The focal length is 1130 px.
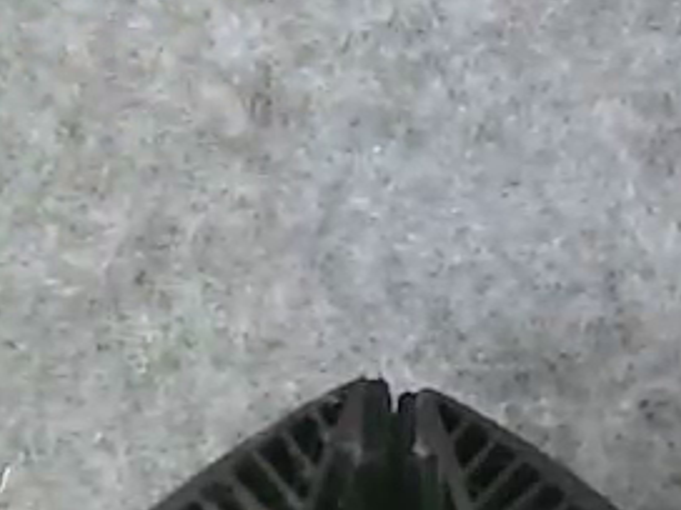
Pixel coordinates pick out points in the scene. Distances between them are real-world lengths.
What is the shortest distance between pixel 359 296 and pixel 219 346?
0.022 metres

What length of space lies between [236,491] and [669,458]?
7.1 cm

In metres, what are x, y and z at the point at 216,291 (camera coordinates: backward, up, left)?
(-0.175, -0.005, 0.019)

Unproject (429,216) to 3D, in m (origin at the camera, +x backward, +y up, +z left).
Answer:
(-0.172, 0.006, -0.013)

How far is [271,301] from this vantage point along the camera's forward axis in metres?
0.173

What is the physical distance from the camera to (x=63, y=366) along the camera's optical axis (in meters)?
0.176

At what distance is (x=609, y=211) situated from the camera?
16.6cm

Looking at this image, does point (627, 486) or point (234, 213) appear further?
point (234, 213)

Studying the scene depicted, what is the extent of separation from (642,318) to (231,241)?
6.4cm

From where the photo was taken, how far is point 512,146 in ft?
0.565

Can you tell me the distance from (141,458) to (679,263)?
83mm

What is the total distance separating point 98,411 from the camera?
6.79 inches

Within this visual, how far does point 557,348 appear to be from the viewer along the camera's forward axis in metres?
0.161

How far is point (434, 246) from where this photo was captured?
0.557 feet

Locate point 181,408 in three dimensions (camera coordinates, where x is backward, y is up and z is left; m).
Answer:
(-0.170, -0.022, 0.023)

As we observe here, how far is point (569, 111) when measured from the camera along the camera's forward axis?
0.565 ft

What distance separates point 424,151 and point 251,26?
0.037m

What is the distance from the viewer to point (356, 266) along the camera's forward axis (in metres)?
0.172

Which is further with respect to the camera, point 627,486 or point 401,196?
point 401,196
